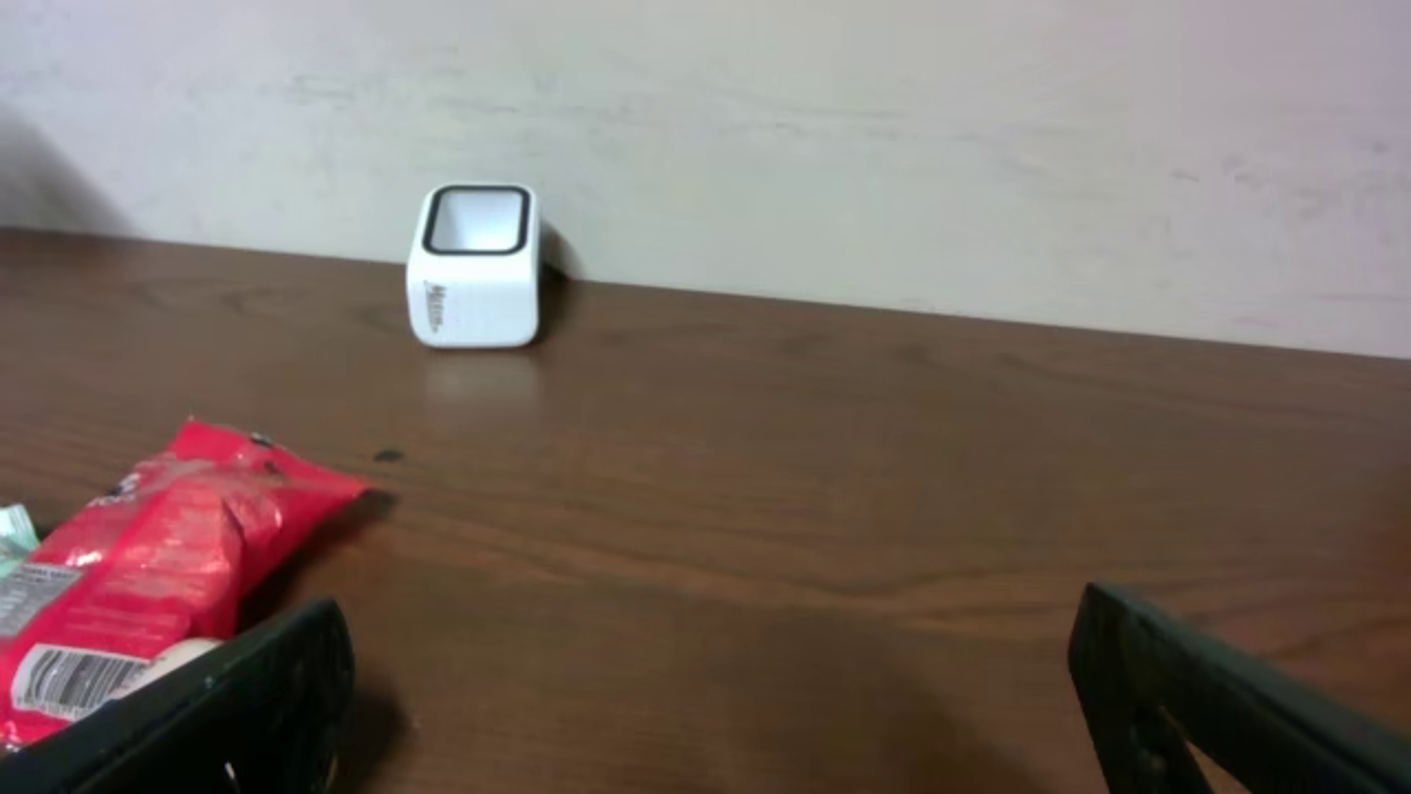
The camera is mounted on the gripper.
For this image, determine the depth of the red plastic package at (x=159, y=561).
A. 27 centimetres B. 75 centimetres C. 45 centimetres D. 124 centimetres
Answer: A
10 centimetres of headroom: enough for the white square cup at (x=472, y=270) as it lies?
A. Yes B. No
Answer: A
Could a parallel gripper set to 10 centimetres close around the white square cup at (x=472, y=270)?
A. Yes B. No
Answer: A
